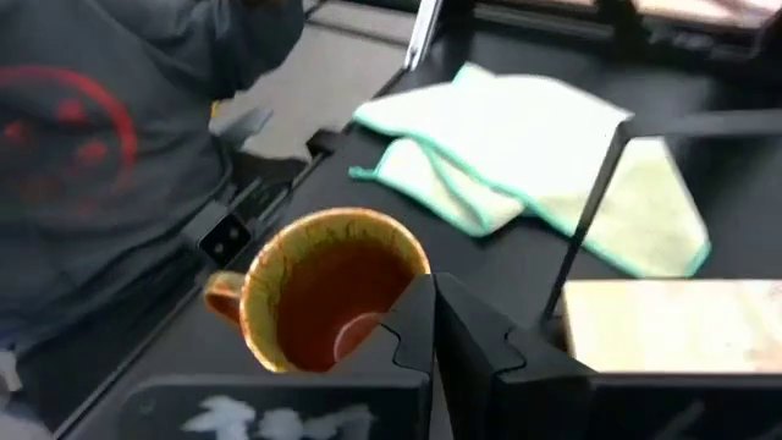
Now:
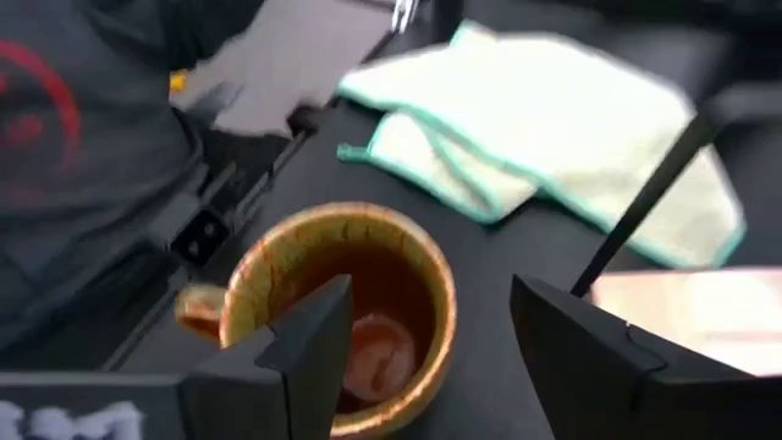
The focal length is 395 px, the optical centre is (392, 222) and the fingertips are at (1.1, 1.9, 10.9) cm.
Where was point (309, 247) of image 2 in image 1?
[317, 241]
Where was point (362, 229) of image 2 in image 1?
[361, 227]
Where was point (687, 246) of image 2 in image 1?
[657, 261]
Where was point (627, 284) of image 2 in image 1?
[590, 289]
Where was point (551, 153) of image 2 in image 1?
[537, 177]
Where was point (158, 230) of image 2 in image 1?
[189, 234]
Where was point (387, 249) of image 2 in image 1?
[382, 246]
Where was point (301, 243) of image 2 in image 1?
[310, 237]
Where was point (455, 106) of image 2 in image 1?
[454, 135]
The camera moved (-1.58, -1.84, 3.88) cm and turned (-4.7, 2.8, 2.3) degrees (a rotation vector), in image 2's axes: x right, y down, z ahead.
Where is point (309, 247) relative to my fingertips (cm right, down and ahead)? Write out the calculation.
Same point in image 1: (317, 241)
Lens distortion: small
Corrected for the turn = (317, 241) rotated by (4.7, -2.8, -2.3) degrees = (297, 212)
Disparity in y = 212 - 247 = -35 px
Pixels from centre = 212 - 222 = -10 px
Depth = (focal length · move down - pixels from centre · move ahead) / disparity = (395 · (-1.84) - (-10) · 3.88) / (-35) = (-726.8 - (-38.8)) / (-35) = -688 / (-35) = 19.7 cm
Right of the camera = (x - centre x) · depth / focal length = (309 - 392) · 19.7 / 395 = -4.1 cm
Down from the camera = (y - centre y) · depth / focal length = (247 - 222) · 19.7 / 395 = 1.2 cm
Offset = (right, down, depth) - fingertips = (-4.1, 1.2, 19.7) - (1.1, 1.9, 10.9) = (-5.2, -0.7, 8.8) cm
Between the fingers? no
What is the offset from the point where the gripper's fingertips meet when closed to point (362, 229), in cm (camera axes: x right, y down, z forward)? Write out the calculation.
Same point in image 1: (361, 227)
Lens distortion: small
Corrected for the turn = (361, 227) rotated by (4.7, -2.8, -2.3) degrees = (341, 196)
Disparity in y = 196 - 229 = -33 px
Pixels from centre = 196 - 222 = -26 px
Depth = (focal length · move down - pixels from centre · move ahead) / disparity = (395 · (-1.84) - (-26) · 3.88) / (-33) = (-726.8 - (-100.88)) / (-33) = -625.92 / (-33) = 19.0 cm
Right of the camera = (x - centre x) · depth / focal length = (362 - 392) · 19.0 / 395 = -1.4 cm
Down from the camera = (y - centre y) · depth / focal length = (229 - 222) · 19.0 / 395 = 0.3 cm
Offset = (right, down, depth) - fingertips = (-1.4, 0.3, 19.0) - (1.1, 1.9, 10.9) = (-2.5, -1.6, 8.1) cm
Between the fingers? no
